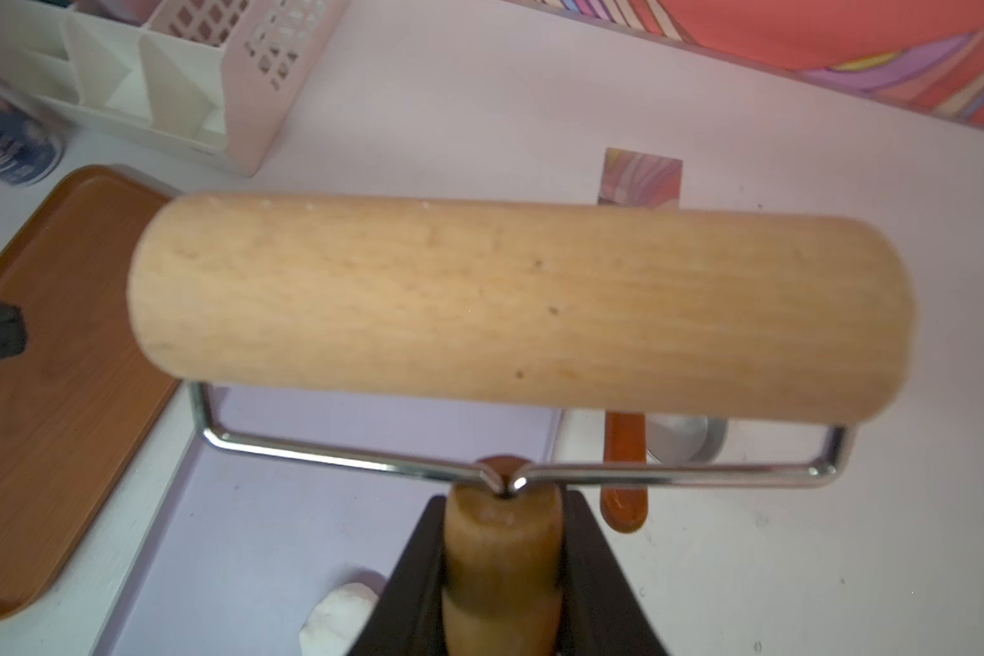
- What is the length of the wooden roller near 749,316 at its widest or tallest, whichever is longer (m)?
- 0.127 meters.
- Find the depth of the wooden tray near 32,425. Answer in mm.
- 345 millimeters.
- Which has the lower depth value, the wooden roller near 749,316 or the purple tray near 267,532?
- The wooden roller.
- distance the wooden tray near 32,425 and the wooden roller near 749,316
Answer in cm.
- 51.5 centimeters.
